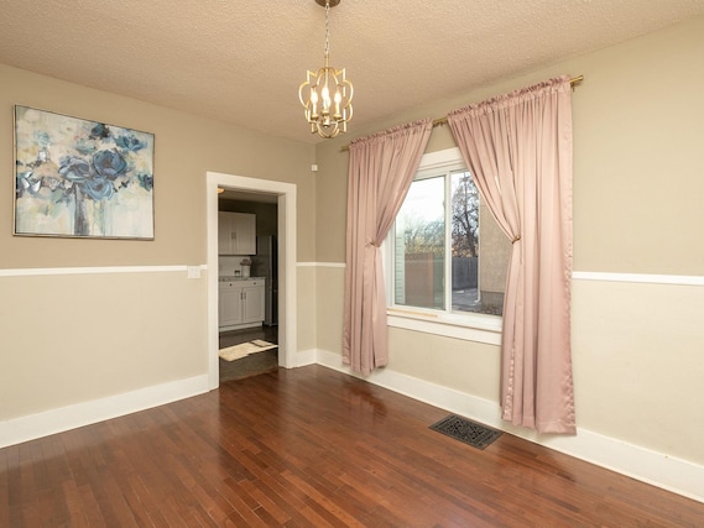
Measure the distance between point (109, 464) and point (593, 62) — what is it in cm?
413

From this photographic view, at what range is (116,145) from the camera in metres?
2.96

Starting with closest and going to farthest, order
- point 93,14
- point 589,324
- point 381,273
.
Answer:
point 93,14
point 589,324
point 381,273

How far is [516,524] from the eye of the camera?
187cm

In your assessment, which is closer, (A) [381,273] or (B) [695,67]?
(B) [695,67]

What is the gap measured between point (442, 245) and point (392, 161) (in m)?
0.93

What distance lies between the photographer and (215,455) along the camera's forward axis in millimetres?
2413

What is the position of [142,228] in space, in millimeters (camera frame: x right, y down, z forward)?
(-1847, -316, 3108)

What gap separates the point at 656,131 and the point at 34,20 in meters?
3.71

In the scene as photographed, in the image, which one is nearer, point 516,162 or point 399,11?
point 399,11

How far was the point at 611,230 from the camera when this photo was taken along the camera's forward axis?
2.42m

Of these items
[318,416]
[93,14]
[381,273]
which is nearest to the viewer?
[93,14]

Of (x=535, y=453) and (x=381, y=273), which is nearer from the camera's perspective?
(x=535, y=453)

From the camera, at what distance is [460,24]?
7.06 feet

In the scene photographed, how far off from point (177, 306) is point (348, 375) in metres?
1.95

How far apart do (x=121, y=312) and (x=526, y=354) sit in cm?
325

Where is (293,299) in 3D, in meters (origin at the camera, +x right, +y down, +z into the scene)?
(-0.70, 0.43, 4.31)

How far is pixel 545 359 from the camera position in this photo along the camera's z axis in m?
2.55

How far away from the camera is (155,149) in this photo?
3194 millimetres

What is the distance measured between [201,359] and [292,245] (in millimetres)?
1600

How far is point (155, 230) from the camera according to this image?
3.20 meters

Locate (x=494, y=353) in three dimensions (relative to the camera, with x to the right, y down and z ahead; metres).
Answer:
(1.13, 0.71, 2.95)

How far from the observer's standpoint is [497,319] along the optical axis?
10.0ft
